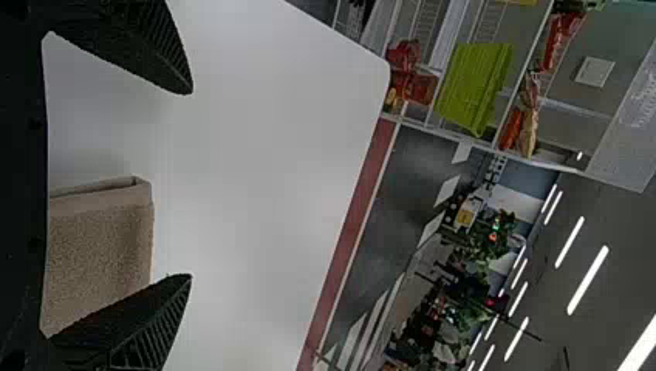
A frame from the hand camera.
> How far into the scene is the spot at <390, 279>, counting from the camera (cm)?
About 543 centimeters.
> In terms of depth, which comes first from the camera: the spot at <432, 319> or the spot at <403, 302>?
The spot at <403, 302> is closest.
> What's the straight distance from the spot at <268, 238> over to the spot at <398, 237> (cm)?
Around 456 centimeters.
